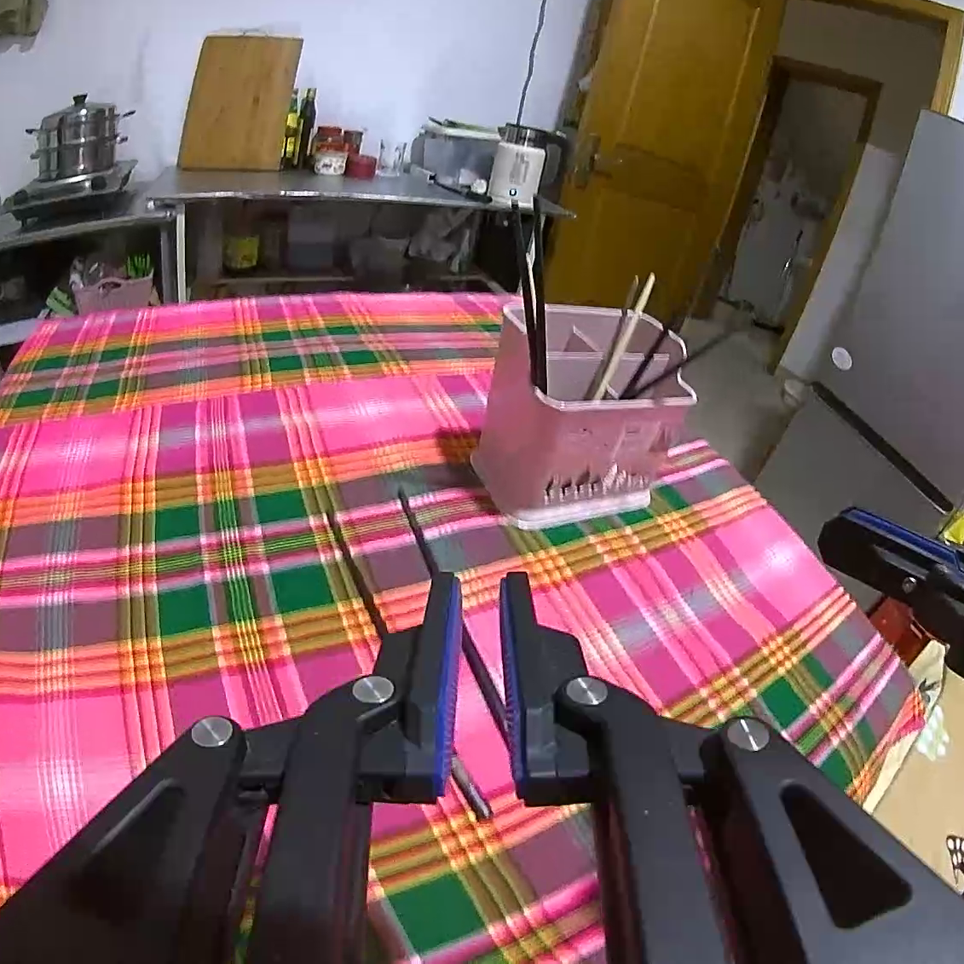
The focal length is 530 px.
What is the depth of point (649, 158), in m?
1.553
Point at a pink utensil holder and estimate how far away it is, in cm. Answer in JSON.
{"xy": [556, 458], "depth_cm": 37.1}
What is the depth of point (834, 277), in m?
2.426
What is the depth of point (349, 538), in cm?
35.6
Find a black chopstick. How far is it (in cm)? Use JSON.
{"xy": [465, 785], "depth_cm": 23.5}
